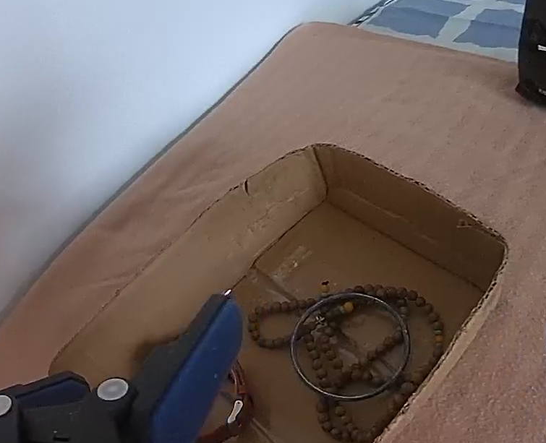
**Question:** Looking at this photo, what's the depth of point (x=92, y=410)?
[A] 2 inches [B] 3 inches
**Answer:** B

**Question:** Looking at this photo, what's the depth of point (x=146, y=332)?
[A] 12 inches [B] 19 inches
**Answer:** A

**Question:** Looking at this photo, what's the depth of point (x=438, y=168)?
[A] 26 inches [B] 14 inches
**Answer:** B

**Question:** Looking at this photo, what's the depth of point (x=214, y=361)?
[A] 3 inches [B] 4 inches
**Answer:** B

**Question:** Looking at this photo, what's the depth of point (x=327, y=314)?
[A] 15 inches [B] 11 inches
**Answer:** B

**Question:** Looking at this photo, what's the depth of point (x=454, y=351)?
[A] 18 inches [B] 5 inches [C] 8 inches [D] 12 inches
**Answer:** C

